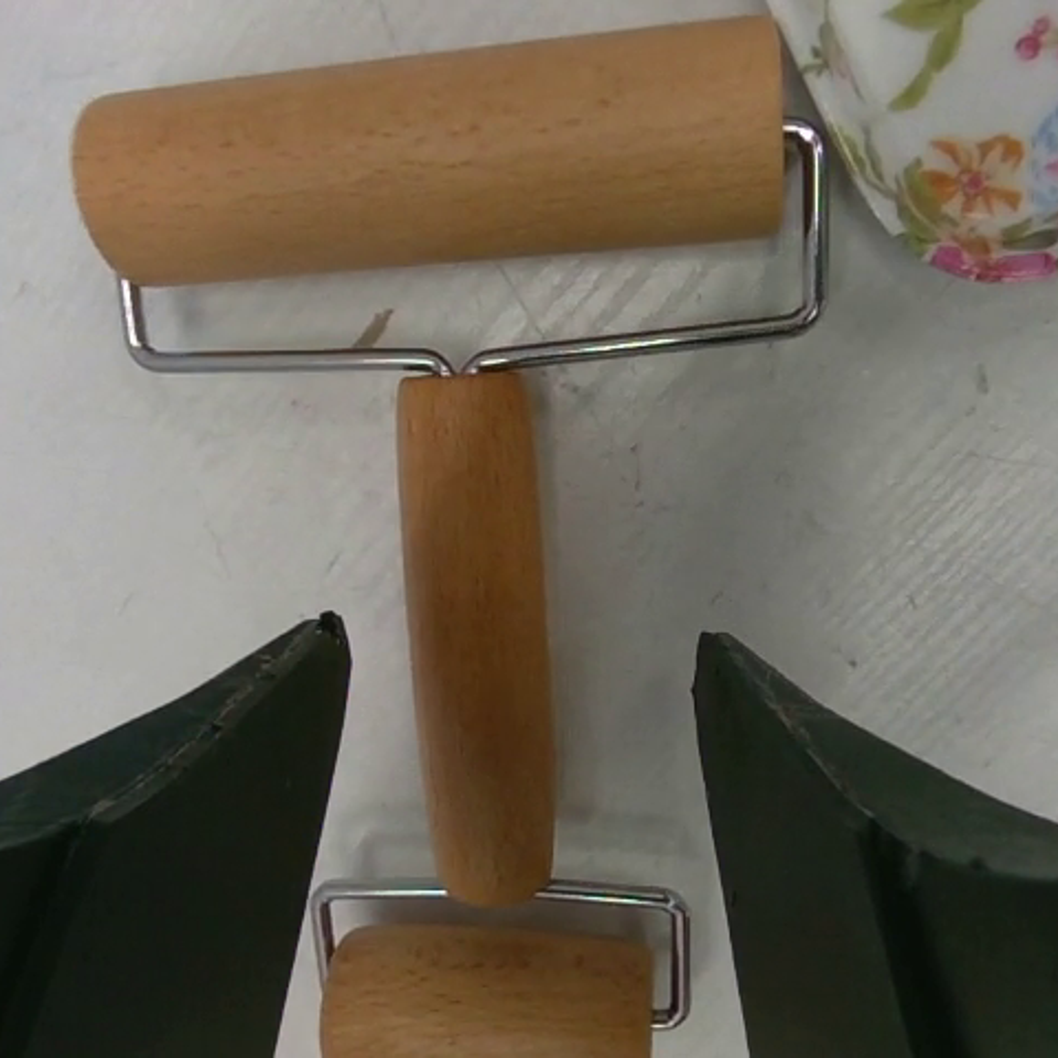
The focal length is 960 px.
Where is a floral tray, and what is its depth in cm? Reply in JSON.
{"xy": [1050, 122], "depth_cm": 14.3}
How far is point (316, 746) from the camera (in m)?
0.133
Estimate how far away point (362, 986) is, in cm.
17.4
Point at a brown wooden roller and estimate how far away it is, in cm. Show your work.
Pixel: (439, 990)
Edge pixels: (325, 991), (649, 991)
Apparent span = 649 - 325 = 324 px
True span: about 6.0 cm
Distance from the camera = focal length * true span / apparent span = 960 * 6.0 / 324 = 17.8 cm
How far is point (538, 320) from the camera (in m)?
0.166
